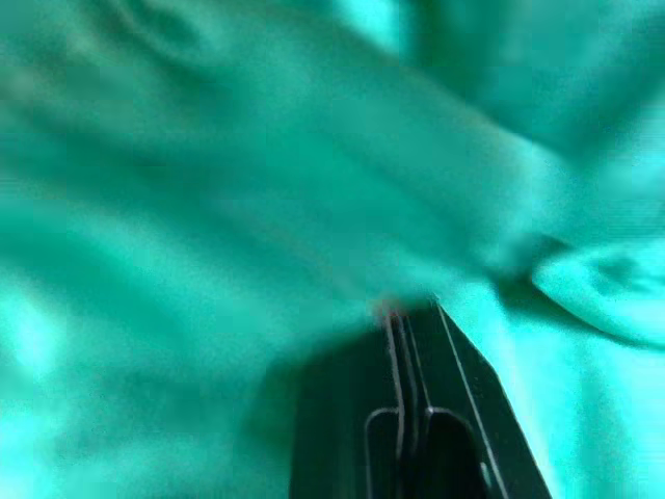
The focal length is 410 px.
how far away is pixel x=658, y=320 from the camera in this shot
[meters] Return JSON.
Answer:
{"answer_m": 0.085}
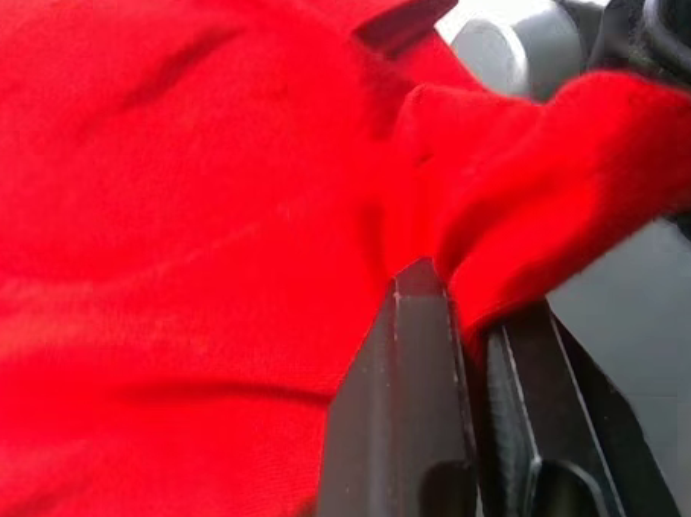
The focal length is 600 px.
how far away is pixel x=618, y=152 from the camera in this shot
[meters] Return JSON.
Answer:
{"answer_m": 0.060}
